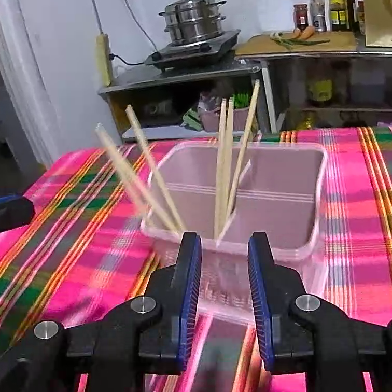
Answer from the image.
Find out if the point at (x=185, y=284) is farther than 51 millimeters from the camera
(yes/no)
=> yes
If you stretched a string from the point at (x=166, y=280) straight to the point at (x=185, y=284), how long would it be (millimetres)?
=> I get 7 millimeters.
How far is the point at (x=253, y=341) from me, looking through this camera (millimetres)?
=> Approximately 269 millimeters.
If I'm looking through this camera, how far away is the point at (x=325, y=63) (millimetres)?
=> That's 1228 millimeters.
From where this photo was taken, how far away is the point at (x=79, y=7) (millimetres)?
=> Roughly 1132 millimeters.
